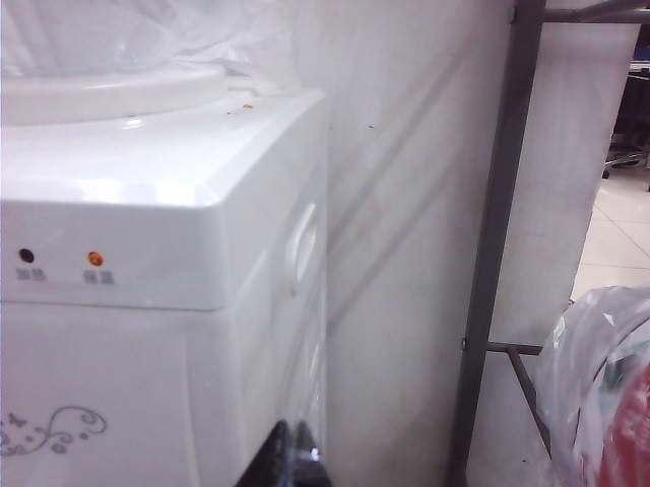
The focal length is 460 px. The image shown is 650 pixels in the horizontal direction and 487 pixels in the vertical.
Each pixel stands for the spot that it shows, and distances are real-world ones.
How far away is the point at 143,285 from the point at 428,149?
310 mm

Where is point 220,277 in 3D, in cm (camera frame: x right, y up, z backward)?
(-3.8, -1.2, -15.8)

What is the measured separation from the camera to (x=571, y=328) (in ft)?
1.232

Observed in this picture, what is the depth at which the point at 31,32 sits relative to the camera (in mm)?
210

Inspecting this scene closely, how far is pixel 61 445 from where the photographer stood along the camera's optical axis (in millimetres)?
199

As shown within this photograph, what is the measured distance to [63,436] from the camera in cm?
19.7

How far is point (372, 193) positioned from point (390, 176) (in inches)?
0.93

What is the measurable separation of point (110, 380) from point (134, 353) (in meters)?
0.019

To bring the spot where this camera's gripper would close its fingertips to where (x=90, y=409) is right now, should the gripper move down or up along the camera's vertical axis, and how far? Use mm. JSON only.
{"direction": "down", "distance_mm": 31}

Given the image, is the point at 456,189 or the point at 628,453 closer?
the point at 628,453

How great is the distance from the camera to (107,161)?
167 millimetres

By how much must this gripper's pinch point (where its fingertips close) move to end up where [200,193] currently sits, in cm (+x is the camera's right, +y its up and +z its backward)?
(-3.3, 5.3, -5.3)

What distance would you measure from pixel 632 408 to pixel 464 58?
0.910 feet

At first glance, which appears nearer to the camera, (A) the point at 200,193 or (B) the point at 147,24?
(A) the point at 200,193

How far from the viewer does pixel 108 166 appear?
161 millimetres

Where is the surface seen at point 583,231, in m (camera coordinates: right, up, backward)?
(0.238, 0.010, -0.436)

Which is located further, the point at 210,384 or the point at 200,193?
the point at 210,384

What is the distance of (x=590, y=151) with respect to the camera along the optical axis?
1.325 feet

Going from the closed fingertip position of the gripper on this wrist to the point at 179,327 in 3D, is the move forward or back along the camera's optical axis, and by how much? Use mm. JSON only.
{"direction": "forward", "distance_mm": 72}

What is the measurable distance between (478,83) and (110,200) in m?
0.327

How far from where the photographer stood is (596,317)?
352 mm

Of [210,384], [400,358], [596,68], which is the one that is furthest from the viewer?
[400,358]

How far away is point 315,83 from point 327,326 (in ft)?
0.821

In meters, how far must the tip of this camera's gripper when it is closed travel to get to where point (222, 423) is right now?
0.101

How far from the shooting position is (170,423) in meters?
0.187

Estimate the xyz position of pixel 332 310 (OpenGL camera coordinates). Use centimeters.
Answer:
(0.2, -7.3, -49.2)

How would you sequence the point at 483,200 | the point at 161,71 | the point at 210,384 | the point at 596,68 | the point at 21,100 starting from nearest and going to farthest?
the point at 210,384 < the point at 21,100 < the point at 161,71 < the point at 596,68 < the point at 483,200
